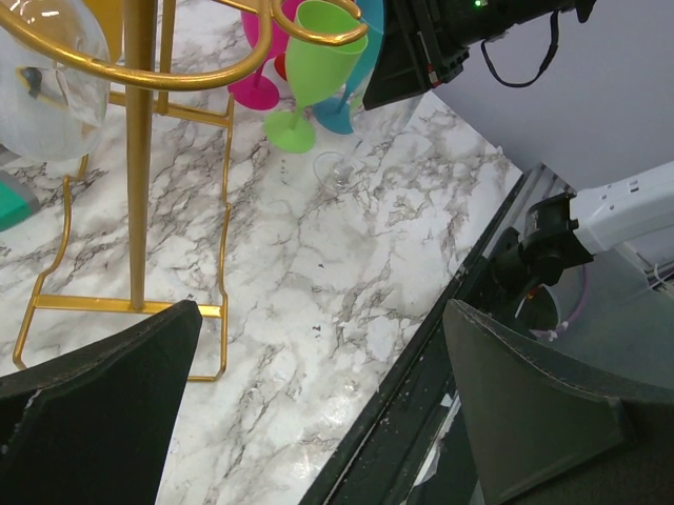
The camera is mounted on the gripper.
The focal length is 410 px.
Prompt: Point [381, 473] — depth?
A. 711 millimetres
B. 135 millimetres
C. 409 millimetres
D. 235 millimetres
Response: C

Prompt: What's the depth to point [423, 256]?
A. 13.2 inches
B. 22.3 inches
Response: B

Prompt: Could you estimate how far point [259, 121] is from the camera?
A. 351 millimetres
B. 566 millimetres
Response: B

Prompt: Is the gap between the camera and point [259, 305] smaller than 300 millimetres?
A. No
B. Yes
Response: A

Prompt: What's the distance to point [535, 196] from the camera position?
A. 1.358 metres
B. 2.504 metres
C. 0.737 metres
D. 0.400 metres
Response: C

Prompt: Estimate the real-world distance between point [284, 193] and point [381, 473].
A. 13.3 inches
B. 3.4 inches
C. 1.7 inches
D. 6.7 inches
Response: A

